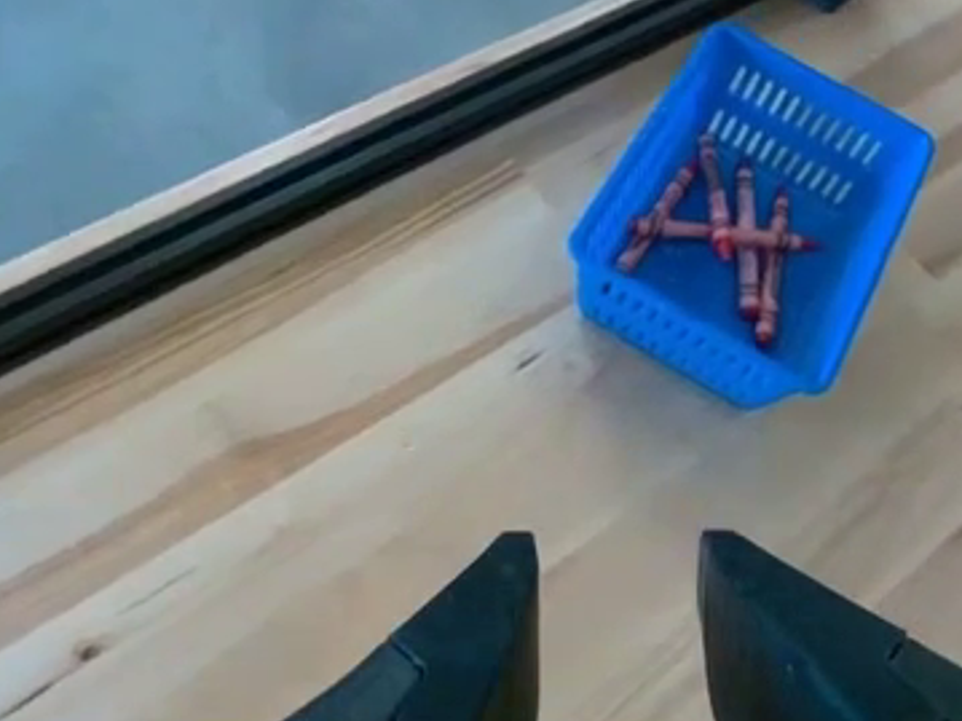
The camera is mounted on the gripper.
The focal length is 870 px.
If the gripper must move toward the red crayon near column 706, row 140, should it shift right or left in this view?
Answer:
right
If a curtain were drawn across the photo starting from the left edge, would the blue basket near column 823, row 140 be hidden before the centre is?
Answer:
no
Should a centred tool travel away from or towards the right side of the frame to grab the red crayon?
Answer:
towards
